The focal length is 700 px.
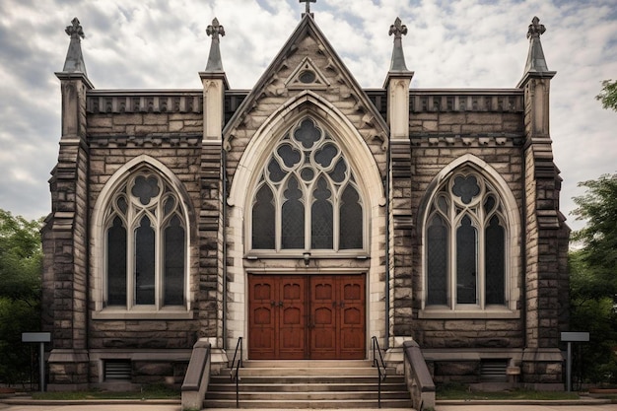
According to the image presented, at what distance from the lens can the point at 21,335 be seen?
1791 centimetres

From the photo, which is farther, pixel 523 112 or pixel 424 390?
pixel 523 112

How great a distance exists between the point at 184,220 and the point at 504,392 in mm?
8475

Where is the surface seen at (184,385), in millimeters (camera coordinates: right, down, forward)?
(-2377, 3466, 13406)

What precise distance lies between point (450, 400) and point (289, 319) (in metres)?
4.22

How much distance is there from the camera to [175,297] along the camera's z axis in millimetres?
16984

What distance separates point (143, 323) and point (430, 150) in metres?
8.05

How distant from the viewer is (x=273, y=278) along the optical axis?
16656mm

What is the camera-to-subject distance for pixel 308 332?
54.1ft

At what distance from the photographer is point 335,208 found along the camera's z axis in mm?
16719

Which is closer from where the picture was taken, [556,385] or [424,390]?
[424,390]

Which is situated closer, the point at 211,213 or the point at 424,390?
the point at 424,390

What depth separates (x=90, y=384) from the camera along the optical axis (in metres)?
16.3

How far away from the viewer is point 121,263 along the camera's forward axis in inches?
675

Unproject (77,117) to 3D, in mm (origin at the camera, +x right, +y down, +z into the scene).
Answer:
(-5513, -2092, 16641)

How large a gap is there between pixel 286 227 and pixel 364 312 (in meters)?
2.77

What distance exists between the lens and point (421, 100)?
1703 centimetres

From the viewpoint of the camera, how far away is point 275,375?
15.1 metres

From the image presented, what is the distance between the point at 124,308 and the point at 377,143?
727 centimetres

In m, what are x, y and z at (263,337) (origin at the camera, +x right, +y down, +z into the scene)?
(-1.06, 3.12, 16.48)

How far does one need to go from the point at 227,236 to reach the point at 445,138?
18.8 ft
